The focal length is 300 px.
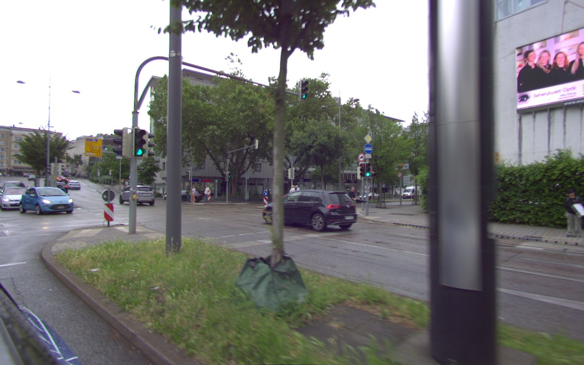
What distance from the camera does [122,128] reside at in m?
8.80

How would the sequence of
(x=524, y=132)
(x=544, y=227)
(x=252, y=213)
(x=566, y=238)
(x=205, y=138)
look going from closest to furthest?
(x=566, y=238) < (x=544, y=227) < (x=252, y=213) < (x=524, y=132) < (x=205, y=138)

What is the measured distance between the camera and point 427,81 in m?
2.26

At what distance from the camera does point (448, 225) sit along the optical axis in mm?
12915

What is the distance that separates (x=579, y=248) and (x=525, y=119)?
75.5 ft

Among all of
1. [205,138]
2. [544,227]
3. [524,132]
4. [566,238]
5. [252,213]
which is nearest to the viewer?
[566,238]

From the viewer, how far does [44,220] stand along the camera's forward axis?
14.2 m

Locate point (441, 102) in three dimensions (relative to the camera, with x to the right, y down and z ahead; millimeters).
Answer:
(1066, -531, 2097)

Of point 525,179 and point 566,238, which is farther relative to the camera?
point 525,179

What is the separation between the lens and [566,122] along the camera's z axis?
24.2 metres

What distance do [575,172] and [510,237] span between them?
13.0ft

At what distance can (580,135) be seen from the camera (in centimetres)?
2354

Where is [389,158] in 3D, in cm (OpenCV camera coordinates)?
(829, -185, 2462)

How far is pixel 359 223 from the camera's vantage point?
10378 mm

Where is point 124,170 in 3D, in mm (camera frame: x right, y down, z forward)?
(-30998, -2077, 57680)

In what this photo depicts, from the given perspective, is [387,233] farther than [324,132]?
No

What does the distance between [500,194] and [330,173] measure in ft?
134

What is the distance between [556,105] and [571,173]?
17.8 metres

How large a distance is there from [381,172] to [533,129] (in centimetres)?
1378

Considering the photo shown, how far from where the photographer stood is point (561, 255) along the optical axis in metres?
11.9

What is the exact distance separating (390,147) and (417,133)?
8814 mm

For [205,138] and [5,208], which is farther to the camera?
[205,138]

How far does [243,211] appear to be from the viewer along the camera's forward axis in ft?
66.3
